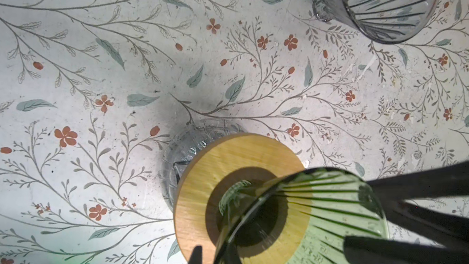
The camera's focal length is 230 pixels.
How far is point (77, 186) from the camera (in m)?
0.228
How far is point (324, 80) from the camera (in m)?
0.281
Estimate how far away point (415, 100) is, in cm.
32.1
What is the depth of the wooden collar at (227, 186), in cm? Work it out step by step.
Physical span ≈ 8.7 cm
Edge pixels: (178, 243), (270, 138)
Span in pixels = √((270 − 178)² + (243 − 138)²) = 140 px
Distance = focal length × physical span / span in pixels = 230 × 8.7 / 140 = 14.3 cm
